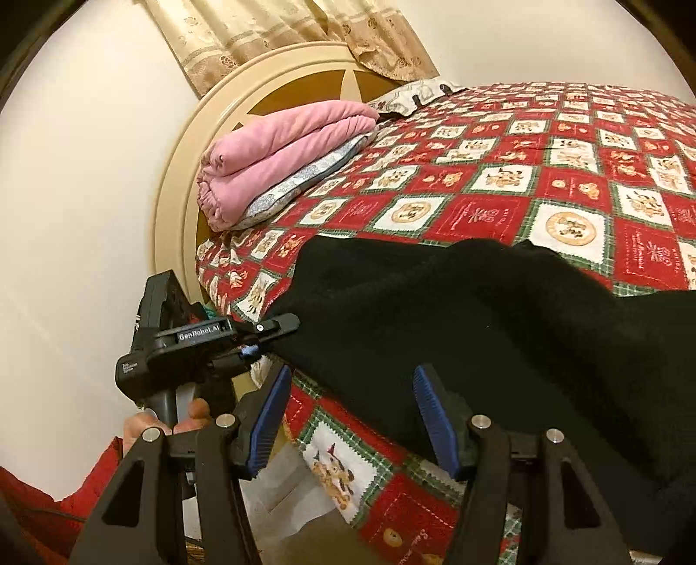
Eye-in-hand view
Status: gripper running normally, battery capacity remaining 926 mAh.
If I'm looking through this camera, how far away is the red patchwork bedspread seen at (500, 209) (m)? Maybe 0.234 meters.
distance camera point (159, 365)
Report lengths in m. It's roughly 0.161 meters from the lens.
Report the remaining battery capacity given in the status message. 926 mAh
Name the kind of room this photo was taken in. A bedroom
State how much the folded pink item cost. I can't tell its price from the photo.
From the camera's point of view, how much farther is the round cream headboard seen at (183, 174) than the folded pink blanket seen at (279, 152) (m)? by 0.150 meters
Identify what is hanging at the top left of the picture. A beige patterned curtain
